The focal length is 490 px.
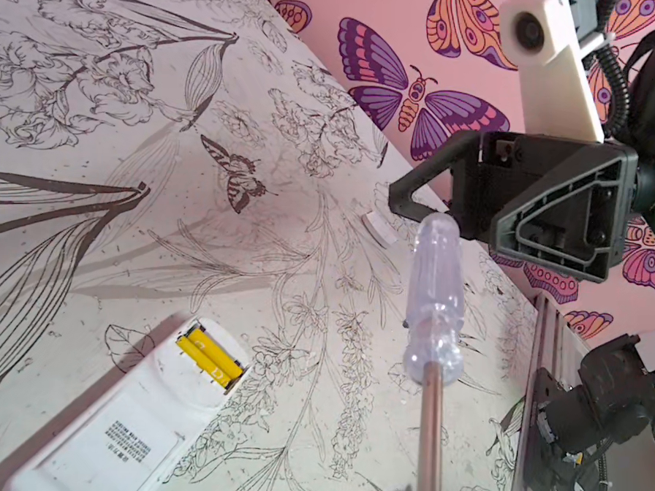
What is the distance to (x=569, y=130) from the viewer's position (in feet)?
0.847

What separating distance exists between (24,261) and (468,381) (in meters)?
0.419

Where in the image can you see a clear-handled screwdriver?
(431, 339)

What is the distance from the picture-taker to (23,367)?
31.0 cm

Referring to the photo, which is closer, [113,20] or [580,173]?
[580,173]

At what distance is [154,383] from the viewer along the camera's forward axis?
1.071 feet

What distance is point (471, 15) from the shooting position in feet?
2.435

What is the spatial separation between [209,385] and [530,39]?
0.278 meters

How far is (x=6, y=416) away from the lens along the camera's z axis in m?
0.292

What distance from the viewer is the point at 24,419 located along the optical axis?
0.296 meters

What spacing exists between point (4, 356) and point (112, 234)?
0.109 m

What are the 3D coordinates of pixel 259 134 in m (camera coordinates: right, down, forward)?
(-0.070, -0.118, 0.586)

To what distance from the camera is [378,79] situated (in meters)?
0.851

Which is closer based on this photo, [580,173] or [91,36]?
[580,173]

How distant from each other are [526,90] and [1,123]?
35.9 centimetres

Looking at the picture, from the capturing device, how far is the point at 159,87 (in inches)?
20.93

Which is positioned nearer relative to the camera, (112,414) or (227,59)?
(112,414)

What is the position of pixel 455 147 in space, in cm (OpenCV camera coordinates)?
(7.9, -5.6, 29.1)
